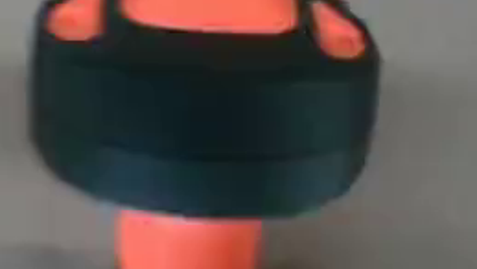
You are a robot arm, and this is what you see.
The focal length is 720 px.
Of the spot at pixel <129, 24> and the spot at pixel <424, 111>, the spot at pixel <129, 24> is higher.
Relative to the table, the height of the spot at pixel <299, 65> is 8.8 centimeters.
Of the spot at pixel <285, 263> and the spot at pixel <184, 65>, the spot at pixel <285, 263> is lower.
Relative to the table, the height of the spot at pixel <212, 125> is 9.3 centimeters.
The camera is 21.2 centimeters above the table.
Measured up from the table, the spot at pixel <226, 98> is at 9.2 centimeters.
